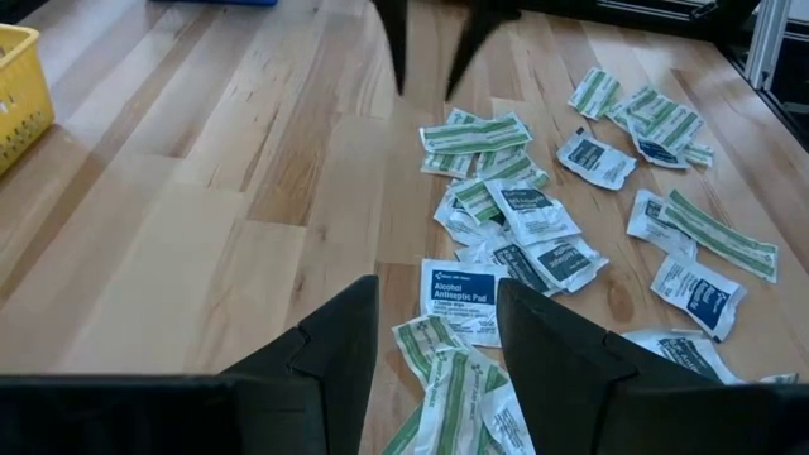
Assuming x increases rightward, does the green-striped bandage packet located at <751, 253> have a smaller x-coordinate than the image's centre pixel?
no
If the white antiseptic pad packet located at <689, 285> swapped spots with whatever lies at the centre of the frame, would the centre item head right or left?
right
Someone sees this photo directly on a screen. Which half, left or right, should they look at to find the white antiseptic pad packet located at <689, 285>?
right
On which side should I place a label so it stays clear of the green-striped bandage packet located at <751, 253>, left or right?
left
